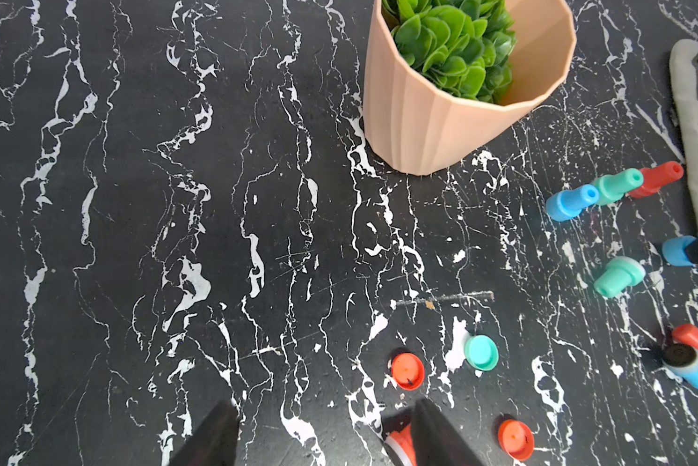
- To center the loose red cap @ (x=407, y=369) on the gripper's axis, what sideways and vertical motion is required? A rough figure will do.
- 3 inches right, 5 inches down.
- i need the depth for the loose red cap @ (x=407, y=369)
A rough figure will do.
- 10 inches.
